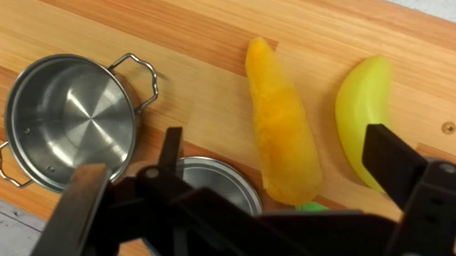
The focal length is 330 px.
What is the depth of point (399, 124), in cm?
22.7
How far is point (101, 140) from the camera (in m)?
0.262
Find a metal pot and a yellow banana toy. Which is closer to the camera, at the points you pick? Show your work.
Metal pot: at (72, 112), depth: about 26.5 cm
Yellow banana toy: at (363, 93), depth: about 20.7 cm
Comparison: 20.7 < 26.5
Closer to the camera: yellow banana toy
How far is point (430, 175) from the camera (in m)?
0.101
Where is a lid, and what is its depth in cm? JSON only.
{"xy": [207, 172], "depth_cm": 24.7}
